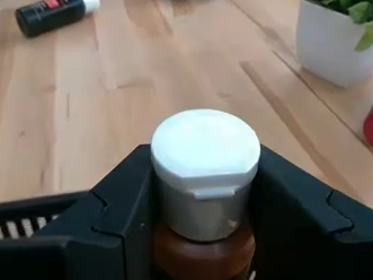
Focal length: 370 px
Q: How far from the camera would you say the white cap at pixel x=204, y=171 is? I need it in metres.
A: 0.083m.
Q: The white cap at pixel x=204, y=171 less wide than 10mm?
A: No.
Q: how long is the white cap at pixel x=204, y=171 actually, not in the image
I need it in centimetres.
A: 3.4cm.
